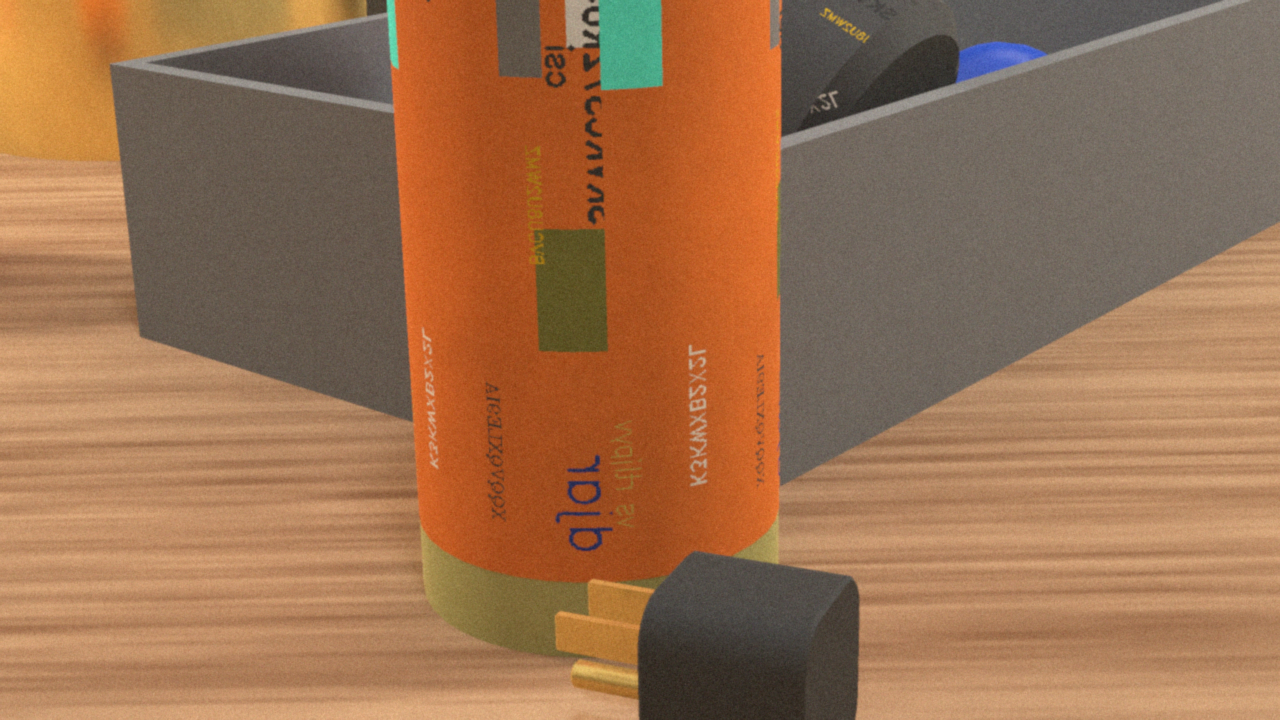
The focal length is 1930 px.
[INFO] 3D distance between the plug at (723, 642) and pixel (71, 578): 0.155 meters
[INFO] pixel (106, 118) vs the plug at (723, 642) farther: Pixel (106, 118)
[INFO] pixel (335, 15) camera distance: 0.758 meters
